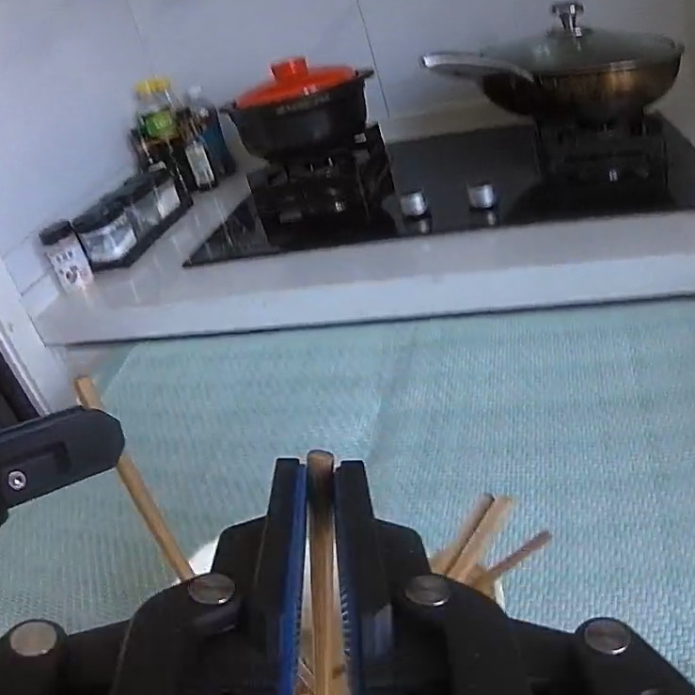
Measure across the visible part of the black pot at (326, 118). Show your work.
Physical size ≈ 19.4 cm
Edge pixels: (239, 137), (366, 104)
Size in pixels = √((366 - 239)² + (137 - 104)²) = 131 px
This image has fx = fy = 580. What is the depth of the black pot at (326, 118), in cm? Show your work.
Depth = focal length × physical size / size in pixels = 580 × 19.4 / 131 = 85.9 cm
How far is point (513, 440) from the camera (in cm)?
44.5
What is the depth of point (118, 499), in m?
0.51
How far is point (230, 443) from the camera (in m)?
0.54
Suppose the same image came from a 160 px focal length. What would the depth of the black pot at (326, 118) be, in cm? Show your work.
Depth = focal length × physical size / size in pixels = 160 × 19.4 / 131 = 23.7 cm
